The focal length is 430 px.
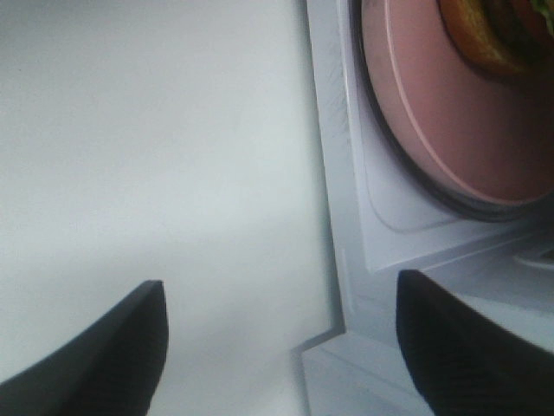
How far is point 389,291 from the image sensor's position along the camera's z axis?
22.8 centimetres

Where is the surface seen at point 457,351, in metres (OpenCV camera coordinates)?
(0.035, 0.031, 0.085)

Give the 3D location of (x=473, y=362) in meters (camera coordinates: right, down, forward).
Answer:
(0.036, 0.031, 0.080)

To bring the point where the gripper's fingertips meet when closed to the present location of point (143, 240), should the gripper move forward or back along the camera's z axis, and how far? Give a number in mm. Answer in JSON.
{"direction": "forward", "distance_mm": 109}

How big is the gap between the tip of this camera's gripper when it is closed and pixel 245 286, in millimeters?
144

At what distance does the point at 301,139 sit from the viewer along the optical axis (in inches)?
10.83

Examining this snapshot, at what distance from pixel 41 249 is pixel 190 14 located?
0.471 ft

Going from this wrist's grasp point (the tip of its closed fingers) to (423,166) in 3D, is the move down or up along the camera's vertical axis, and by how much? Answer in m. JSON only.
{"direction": "up", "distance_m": 0.044}

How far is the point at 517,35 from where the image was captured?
233 mm

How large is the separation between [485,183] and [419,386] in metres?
0.17

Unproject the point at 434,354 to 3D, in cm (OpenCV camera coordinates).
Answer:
(3.4, 3.5, 9.4)

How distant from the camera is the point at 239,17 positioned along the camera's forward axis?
0.825 feet

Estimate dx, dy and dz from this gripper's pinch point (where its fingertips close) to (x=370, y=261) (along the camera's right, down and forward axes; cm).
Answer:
(5.0, 0.6, 11.4)

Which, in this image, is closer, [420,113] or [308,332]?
[420,113]

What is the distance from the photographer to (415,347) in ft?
0.34

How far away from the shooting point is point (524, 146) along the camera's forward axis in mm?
275

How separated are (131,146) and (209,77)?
2.32 inches

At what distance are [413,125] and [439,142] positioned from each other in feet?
0.18

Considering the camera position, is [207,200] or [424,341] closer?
[424,341]

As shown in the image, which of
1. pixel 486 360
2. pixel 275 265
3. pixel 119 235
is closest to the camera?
pixel 486 360

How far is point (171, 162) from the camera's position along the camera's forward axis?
23.6cm

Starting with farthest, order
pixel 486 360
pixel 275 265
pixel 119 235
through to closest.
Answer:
1. pixel 275 265
2. pixel 119 235
3. pixel 486 360

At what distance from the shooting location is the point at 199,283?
9.68 inches

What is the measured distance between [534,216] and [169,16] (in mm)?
272

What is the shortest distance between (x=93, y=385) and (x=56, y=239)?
5.96 inches

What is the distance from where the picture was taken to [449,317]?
9.4 cm
